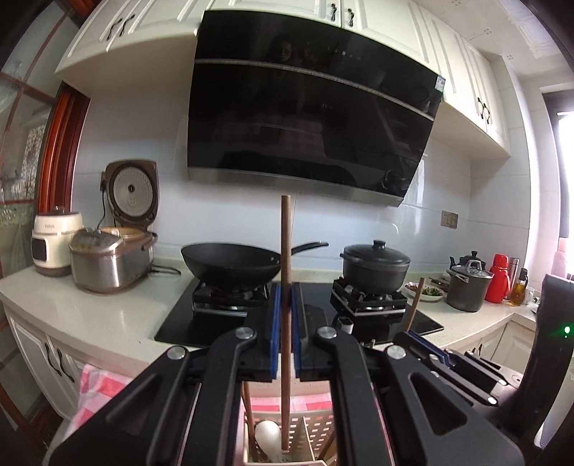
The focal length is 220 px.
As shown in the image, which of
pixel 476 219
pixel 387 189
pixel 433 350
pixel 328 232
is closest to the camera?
pixel 433 350

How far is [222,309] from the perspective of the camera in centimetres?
55.2

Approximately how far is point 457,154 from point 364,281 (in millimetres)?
1172

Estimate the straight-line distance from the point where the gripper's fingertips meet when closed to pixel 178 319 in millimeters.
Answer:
467

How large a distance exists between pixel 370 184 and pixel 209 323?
0.757 m

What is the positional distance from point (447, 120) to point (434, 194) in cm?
45.3

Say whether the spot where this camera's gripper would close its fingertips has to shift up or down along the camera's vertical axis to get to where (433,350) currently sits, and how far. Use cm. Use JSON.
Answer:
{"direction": "down", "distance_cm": 5.5}

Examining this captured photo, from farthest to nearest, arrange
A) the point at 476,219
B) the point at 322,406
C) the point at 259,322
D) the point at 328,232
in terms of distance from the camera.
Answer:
the point at 476,219
the point at 328,232
the point at 322,406
the point at 259,322

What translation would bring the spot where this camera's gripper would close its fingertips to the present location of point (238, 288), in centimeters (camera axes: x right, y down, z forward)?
(-12.6, 10.3, 43.5)

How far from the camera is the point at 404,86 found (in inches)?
22.72

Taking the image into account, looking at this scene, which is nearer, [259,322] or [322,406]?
[259,322]

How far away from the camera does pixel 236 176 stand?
77.0 centimetres

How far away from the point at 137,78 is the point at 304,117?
796 mm

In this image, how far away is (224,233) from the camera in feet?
2.919

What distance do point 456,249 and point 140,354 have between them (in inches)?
63.86

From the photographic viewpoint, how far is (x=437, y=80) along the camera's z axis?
1.780 feet

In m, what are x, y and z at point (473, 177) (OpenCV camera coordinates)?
(1.268, -0.393, 1.067)

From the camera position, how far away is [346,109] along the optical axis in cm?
64.1

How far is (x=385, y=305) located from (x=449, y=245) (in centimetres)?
87.2

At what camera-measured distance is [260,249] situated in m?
0.745

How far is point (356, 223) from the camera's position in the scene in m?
0.983

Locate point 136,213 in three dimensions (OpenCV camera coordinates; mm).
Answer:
(-593, -88, 734)

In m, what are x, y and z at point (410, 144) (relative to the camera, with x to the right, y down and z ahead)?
(0.493, -0.360, 0.724)

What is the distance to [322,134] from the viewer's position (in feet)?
2.287

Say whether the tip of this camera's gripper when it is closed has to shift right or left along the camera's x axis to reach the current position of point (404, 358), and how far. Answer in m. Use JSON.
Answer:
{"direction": "right", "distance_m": 0.041}

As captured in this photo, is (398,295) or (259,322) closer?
(259,322)

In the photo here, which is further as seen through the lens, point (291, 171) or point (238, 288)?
point (291, 171)
